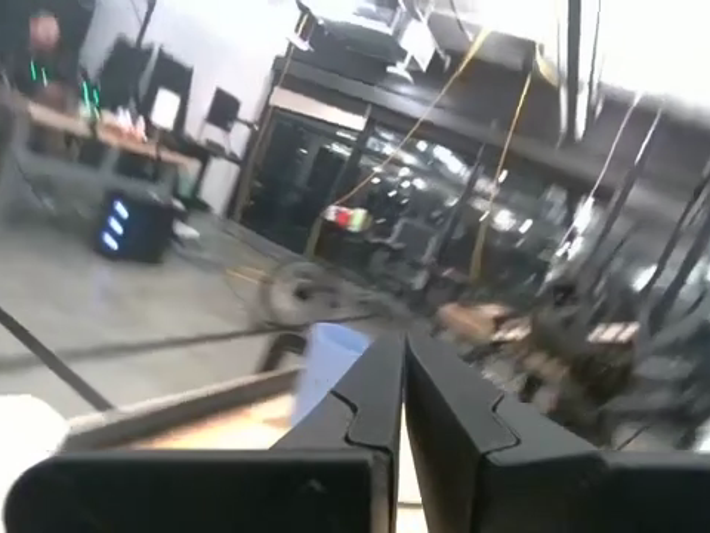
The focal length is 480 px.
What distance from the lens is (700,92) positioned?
144.22 inches

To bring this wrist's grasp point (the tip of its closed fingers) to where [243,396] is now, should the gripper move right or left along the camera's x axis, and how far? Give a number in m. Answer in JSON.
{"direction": "left", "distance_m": 0.143}

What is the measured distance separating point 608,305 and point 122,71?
4108mm

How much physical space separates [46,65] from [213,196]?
1545 millimetres

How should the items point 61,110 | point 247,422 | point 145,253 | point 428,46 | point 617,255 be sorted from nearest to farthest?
point 247,422 < point 61,110 < point 145,253 < point 617,255 < point 428,46

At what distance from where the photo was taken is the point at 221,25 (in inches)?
162.89

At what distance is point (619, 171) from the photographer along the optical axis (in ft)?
13.112

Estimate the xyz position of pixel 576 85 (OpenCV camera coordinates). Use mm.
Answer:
(1427, -1169, 3054)

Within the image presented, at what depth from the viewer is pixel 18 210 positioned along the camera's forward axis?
3.489 meters

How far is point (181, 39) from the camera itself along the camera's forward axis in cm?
397.1

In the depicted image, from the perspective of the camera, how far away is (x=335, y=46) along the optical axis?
181.25 inches

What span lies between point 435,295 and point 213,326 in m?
2.146

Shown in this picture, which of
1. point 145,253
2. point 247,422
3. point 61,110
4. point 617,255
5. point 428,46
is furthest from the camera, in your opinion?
point 428,46

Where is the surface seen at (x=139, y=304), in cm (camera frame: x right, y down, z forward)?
(-130.5, 23.0, 292.8)

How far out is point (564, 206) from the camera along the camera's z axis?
413.1 centimetres

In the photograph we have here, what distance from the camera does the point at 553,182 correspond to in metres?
4.154

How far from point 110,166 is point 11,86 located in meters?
0.746

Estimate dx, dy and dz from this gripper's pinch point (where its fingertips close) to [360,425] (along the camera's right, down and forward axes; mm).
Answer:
(-12, 1, -46)

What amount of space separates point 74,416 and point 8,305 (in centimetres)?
91.5

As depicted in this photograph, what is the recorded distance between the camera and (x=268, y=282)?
3421 mm

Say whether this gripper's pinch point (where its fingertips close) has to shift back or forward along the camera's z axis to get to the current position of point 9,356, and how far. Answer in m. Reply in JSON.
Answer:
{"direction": "forward", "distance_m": 1.814}

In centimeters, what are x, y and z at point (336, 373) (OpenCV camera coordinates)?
(-2.0, 11.6, 51.8)

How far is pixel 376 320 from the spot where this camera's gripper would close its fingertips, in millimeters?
4313

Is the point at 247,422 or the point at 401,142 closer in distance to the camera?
the point at 247,422

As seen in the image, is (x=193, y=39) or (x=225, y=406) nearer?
(x=225, y=406)

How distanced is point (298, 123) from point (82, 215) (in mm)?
2064

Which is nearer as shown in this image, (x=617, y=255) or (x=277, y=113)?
(x=617, y=255)
